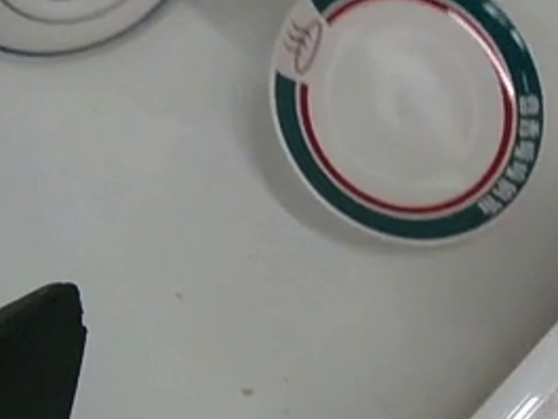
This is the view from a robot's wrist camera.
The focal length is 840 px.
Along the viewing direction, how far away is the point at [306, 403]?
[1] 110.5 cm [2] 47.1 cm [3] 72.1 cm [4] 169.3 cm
2
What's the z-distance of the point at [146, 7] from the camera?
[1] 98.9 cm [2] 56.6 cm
2
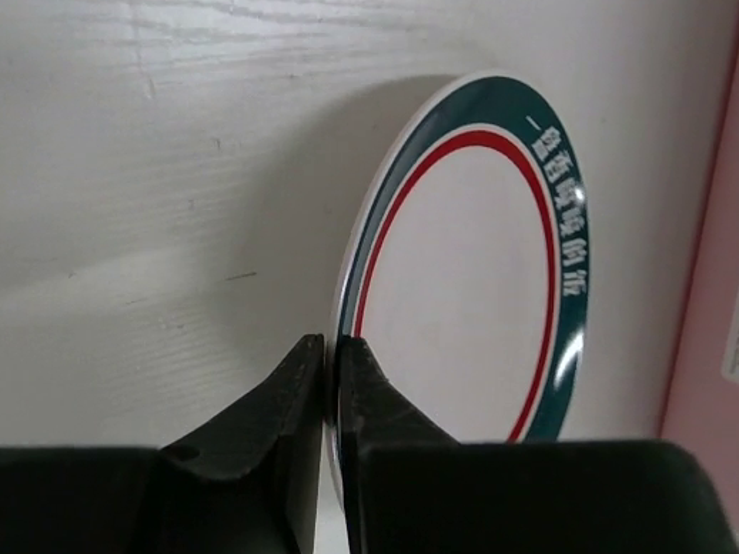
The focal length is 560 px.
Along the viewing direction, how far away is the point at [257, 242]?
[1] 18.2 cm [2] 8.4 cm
1
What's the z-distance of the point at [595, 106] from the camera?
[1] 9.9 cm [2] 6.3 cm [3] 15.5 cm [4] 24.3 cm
4
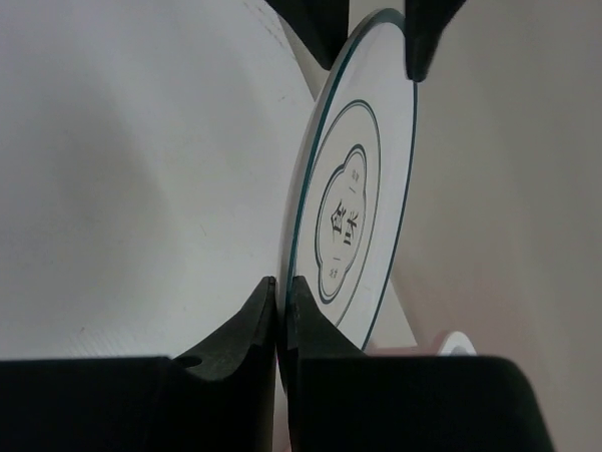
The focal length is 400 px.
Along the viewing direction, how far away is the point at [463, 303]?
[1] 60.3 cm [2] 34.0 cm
1
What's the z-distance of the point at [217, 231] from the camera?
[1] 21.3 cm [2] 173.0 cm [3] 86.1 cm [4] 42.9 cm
4
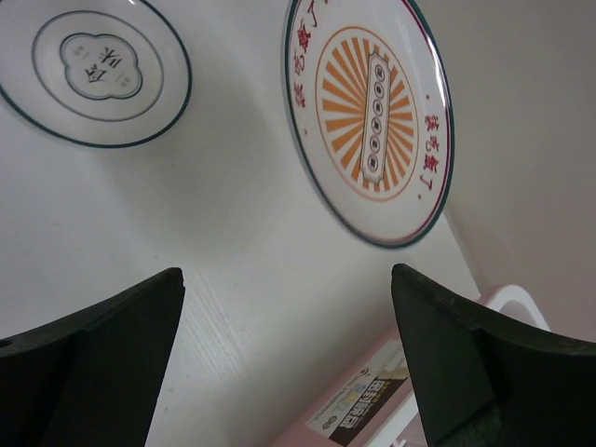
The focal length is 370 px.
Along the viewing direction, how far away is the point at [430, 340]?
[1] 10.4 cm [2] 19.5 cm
1
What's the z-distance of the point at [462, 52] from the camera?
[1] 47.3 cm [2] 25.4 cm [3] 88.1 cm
1
